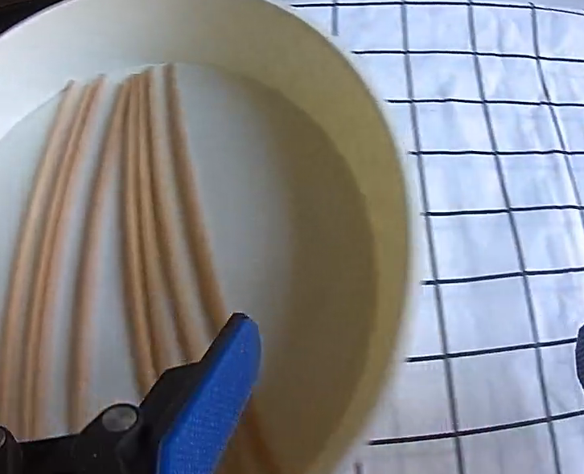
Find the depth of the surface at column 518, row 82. 28.6 centimeters
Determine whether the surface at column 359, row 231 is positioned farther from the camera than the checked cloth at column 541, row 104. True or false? false
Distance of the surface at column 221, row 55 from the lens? 26.8 centimeters
